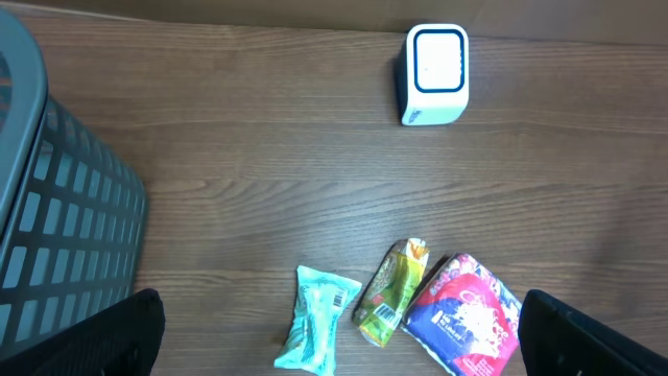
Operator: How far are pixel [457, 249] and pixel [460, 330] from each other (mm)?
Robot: approx 123 mm
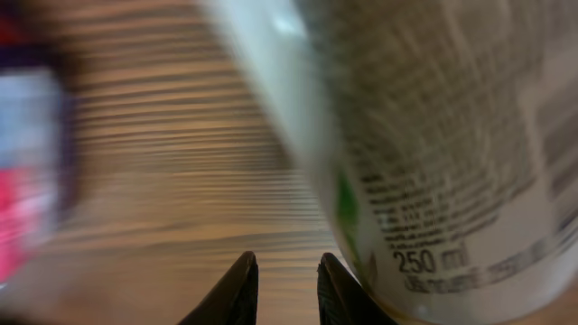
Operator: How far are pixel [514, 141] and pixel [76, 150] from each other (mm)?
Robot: approx 165 mm
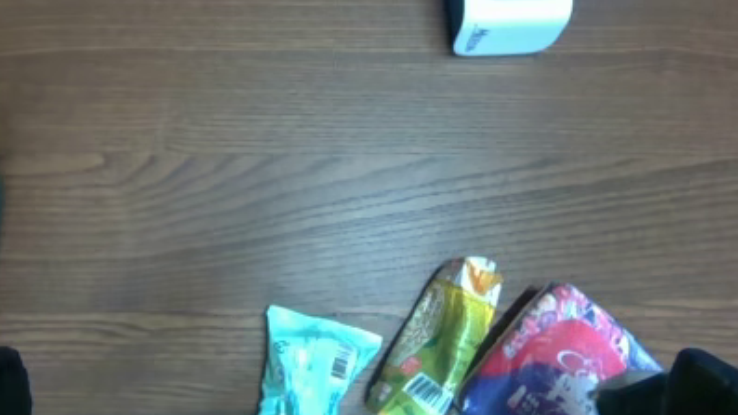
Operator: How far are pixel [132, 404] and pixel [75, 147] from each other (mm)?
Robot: approx 201 mm
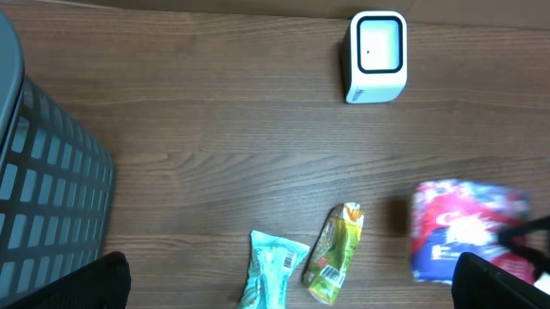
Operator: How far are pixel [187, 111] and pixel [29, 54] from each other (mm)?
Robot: approx 271 mm
